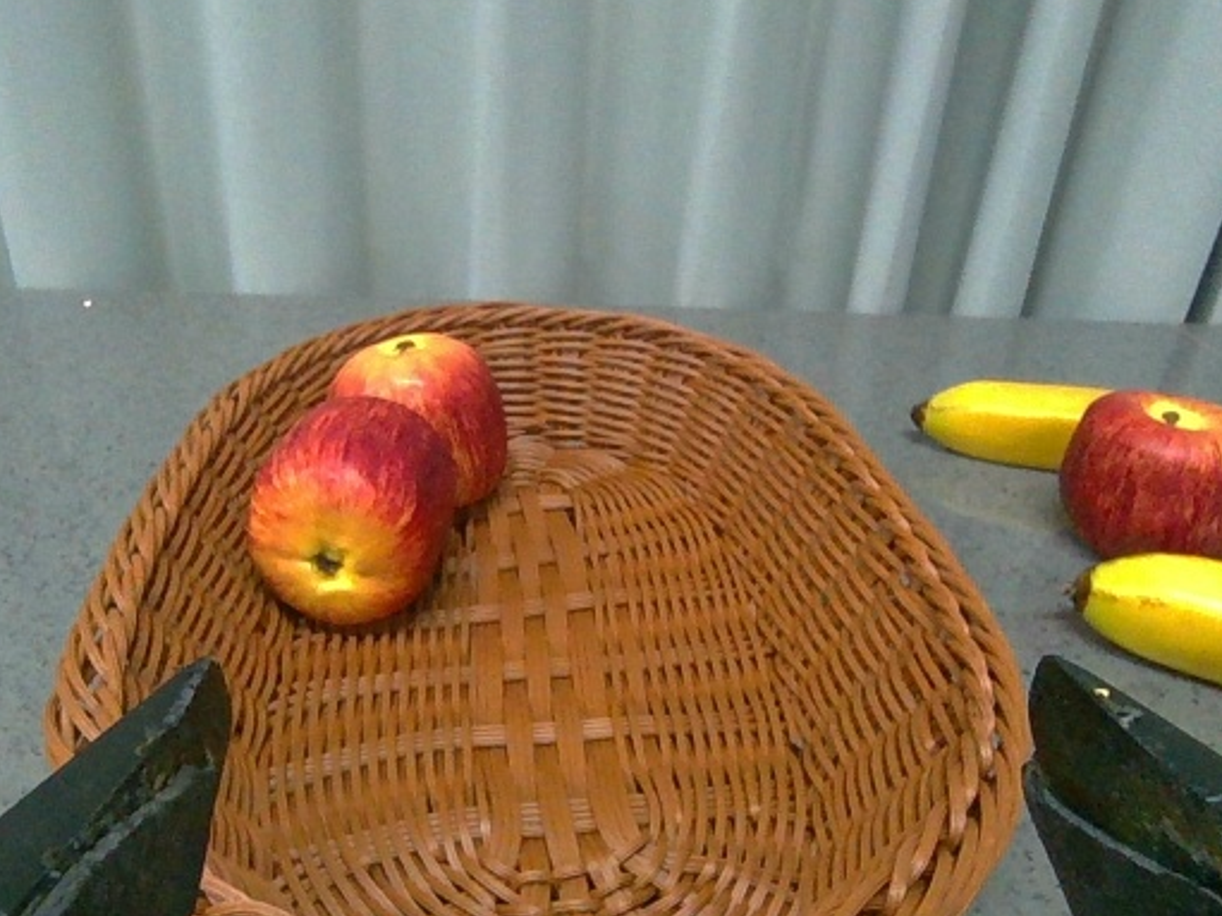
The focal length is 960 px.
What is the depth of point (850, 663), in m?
0.28
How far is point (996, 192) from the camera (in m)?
0.62
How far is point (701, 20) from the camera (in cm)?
57.5
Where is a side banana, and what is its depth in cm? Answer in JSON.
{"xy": [1003, 422], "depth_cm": 45.6}
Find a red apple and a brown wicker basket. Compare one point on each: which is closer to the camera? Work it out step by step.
Red apple: pixel (429, 374), depth: about 35.0 cm
Brown wicker basket: pixel (675, 768), depth: about 27.5 cm
Comparison: 27.5 < 35.0
Answer: brown wicker basket
